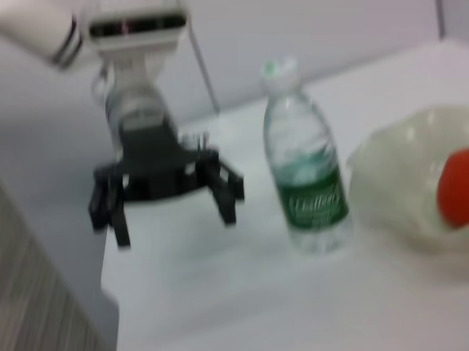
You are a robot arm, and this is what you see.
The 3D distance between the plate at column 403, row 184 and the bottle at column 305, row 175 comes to 133 millimeters.
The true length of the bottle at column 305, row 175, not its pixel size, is 175 millimeters.
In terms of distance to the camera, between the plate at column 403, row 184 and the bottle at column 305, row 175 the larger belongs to the plate.
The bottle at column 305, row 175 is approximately 58 millimeters in width.
